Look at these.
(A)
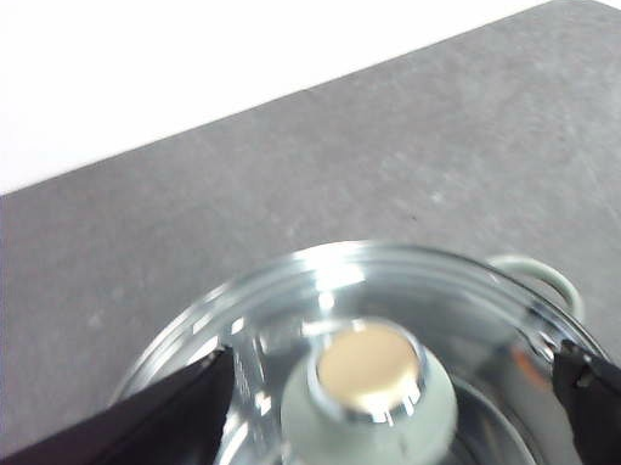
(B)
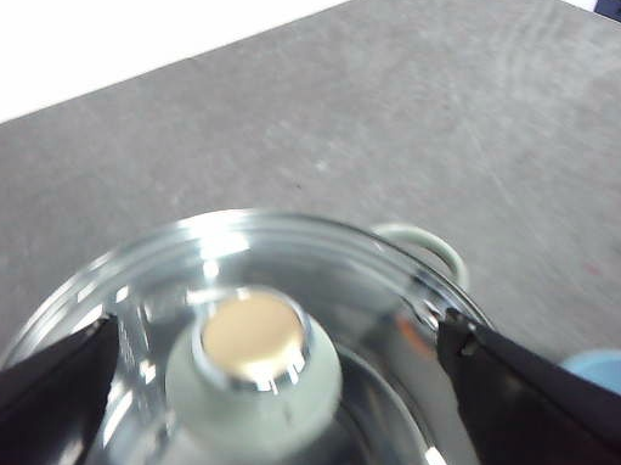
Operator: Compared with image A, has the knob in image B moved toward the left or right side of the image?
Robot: left
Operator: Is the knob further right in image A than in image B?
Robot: yes
